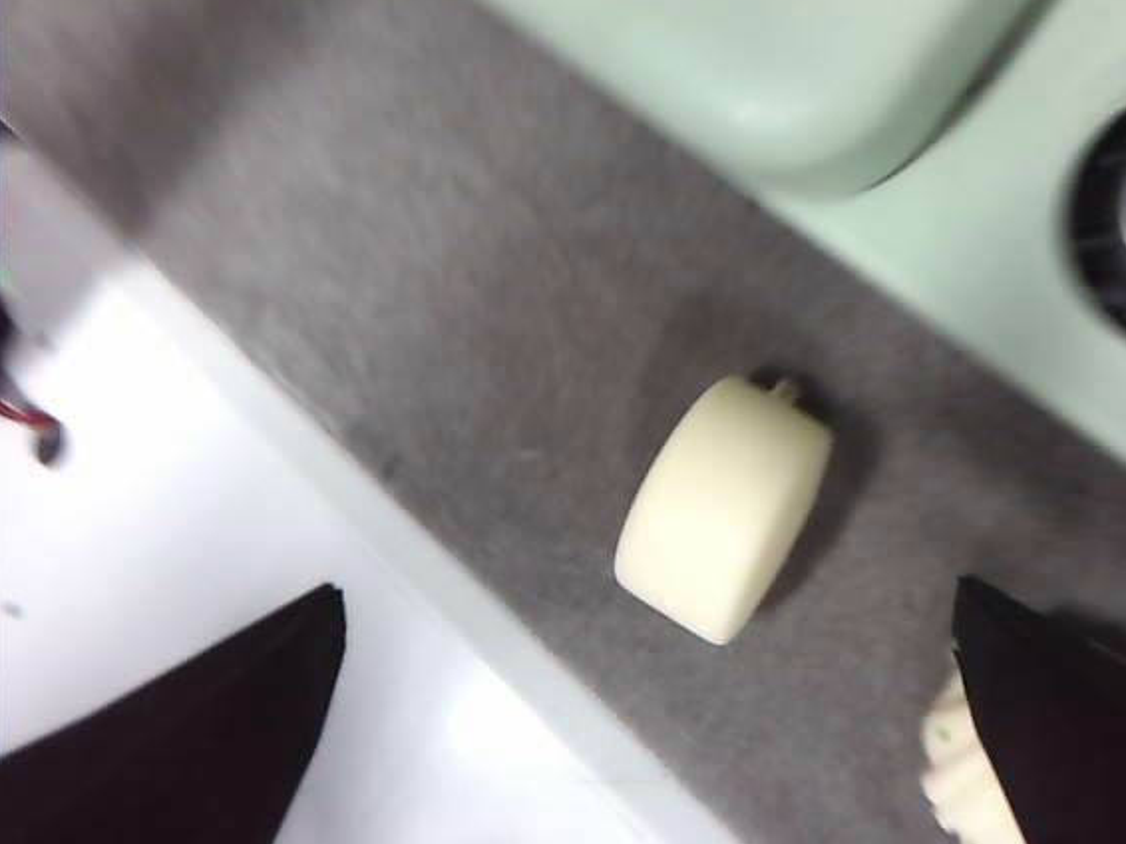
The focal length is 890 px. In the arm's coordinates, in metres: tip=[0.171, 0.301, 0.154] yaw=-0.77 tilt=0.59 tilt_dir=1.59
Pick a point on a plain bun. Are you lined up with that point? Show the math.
Plain bun: at (723, 508)
Going straight down, the gripper lands at: (853, 526)
Offset right in the image ≈ -0.023 m
Offset up in the image ≈ 0.007 m
Image right, in the arm's axes = (cos(yaw), sin(yaw)) = (cos(-0.77), sin(-0.77)) = (0.718, -0.696)
Image up, in the arm's axes = (-sin(yaw), cos(yaw)) = (0.696, 0.718)
Move = offset right × image right + offset up × image up = -0.023 × (0.718, -0.696) + 0.007 × (0.696, 0.718) = (-0.012, 0.021) m
Goal = tip + move = (0.171, 0.301) + (-0.012, 0.021) = (0.159, 0.322) m
Length of the move = √((-0.012)² + 0.021²) = 0.024 m
Lined up (within 0.02 m)? 0.024 ≥ 0.02, so no
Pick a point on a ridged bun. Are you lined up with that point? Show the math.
Ridged bun: at (971, 783)
Going straight down, the gripper lands at: (853, 526)
Offset right in the image ≈ 0.030 m
Offset up in the image ≈ -0.057 m
Image right, in the arm's axes = (cos(yaw), sin(yaw)) = (cos(-0.77), sin(-0.77)) = (0.718, -0.696)
Image up, in the arm's axes = (-sin(yaw), cos(yaw)) = (0.696, 0.718)
Move = offset right × image right + offset up × image up = 0.030 × (0.718, -0.696) + (-0.057) × (0.696, 0.718) = (-0.018, -0.062) m
Goal = tip + move = (0.171, 0.301) + (-0.018, -0.062) = (0.153, 0.239) m
Length of the move = √((-0.018)² + (-0.062)²) = 0.065 m
Lined up (within 0.02 m)? 0.065 ≥ 0.02, so no
